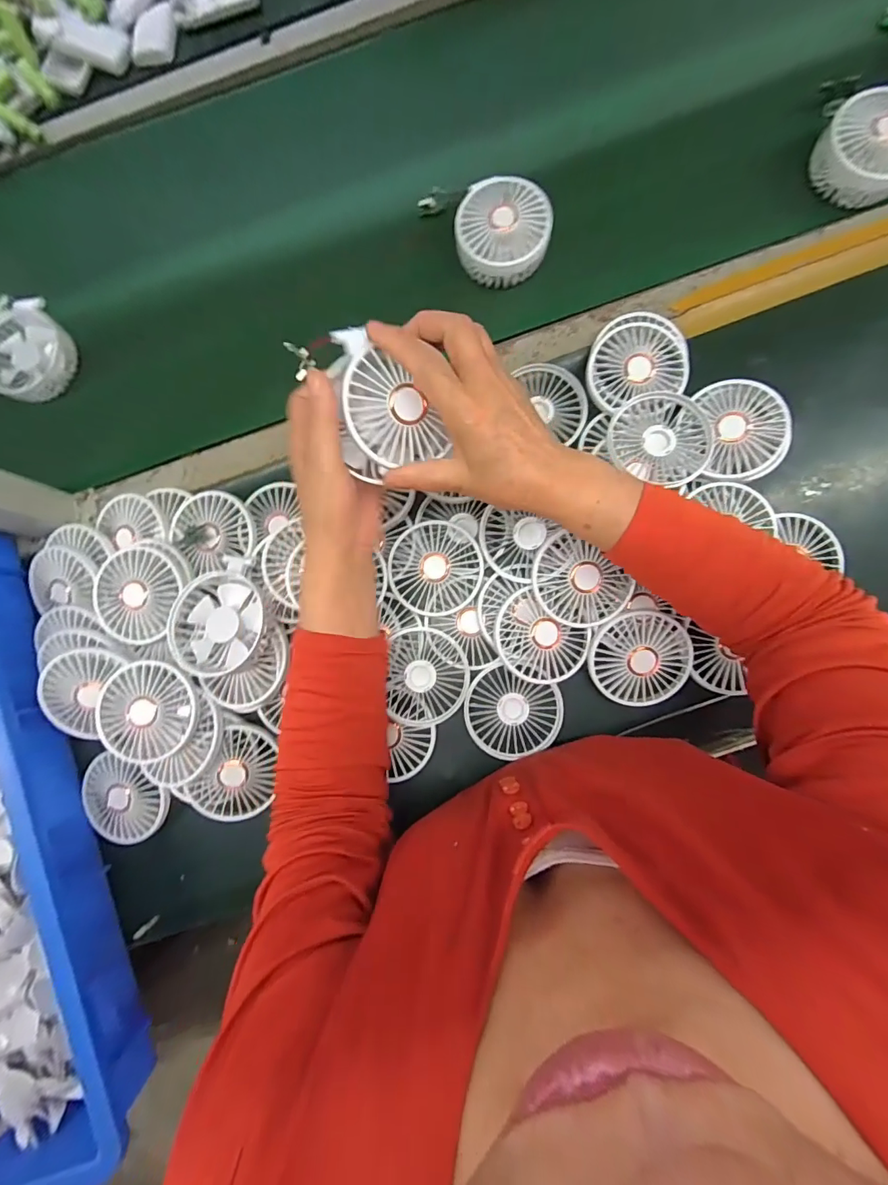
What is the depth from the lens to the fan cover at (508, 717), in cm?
43.3
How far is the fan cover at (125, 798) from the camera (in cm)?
44.6
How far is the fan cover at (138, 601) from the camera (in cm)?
43.3
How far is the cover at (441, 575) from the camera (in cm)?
44.0
